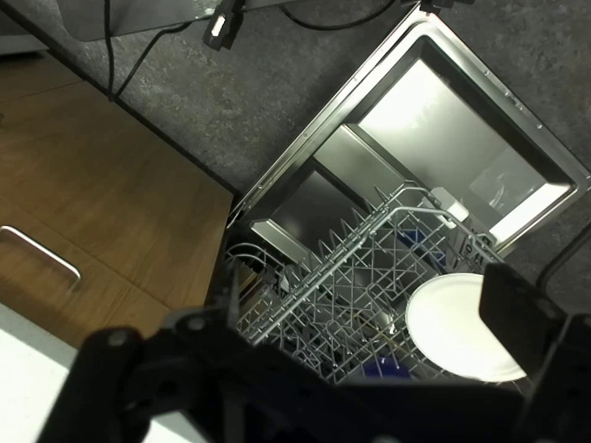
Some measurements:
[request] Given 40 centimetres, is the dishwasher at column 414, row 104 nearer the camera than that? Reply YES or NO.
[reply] NO
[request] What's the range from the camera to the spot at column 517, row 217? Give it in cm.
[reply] I'd say 112.1 centimetres.
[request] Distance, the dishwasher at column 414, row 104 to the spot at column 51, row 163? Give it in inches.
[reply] I get 29.4 inches.
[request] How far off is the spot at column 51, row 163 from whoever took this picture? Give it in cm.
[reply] 71.6 centimetres or so.
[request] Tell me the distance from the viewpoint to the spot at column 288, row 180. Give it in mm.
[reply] 1083 millimetres from the camera.
